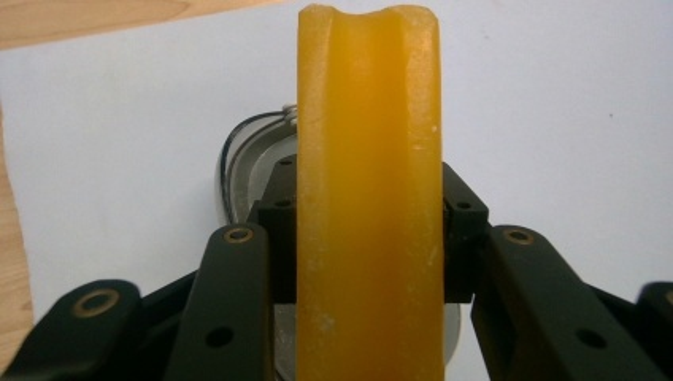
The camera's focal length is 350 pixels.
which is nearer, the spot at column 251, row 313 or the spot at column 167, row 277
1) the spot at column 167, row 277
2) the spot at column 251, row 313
2) the spot at column 251, row 313
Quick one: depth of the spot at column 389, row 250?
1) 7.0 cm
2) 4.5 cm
1) 7.0 cm
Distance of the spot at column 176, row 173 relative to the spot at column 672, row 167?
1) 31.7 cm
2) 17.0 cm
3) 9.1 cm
1) 31.7 cm
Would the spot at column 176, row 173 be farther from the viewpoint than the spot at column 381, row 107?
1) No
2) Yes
2) Yes
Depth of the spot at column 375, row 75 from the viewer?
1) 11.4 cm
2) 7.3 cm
2) 7.3 cm
